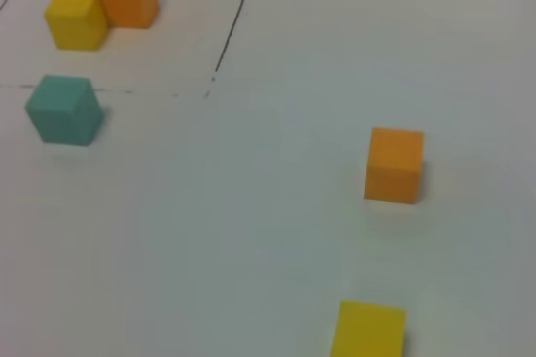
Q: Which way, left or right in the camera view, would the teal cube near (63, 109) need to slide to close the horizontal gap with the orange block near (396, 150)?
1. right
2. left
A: 1. right
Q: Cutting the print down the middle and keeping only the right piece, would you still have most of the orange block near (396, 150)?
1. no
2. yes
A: 2. yes
